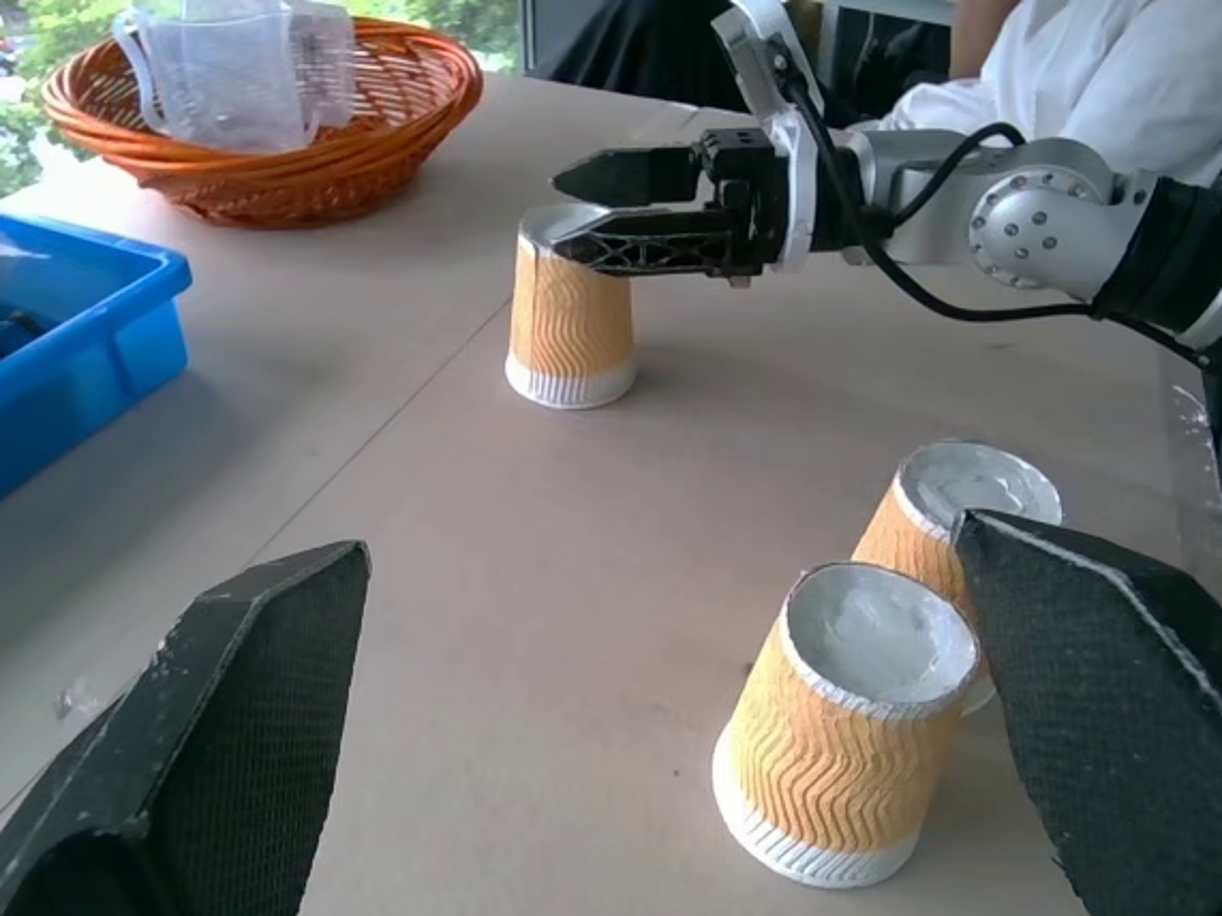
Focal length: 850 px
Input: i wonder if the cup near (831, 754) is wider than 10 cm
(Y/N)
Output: N
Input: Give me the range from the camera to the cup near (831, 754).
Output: The depth is 9.0 in.
